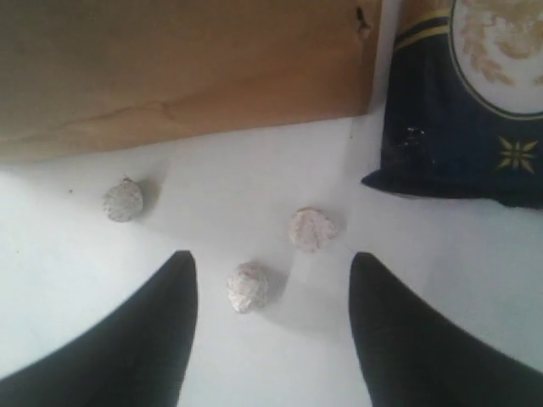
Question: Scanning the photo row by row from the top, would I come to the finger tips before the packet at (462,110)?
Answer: No

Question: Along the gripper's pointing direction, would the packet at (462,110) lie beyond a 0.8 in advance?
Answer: Yes

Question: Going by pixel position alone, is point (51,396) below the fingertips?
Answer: Yes

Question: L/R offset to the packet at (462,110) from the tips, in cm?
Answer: Right: 6.8 cm

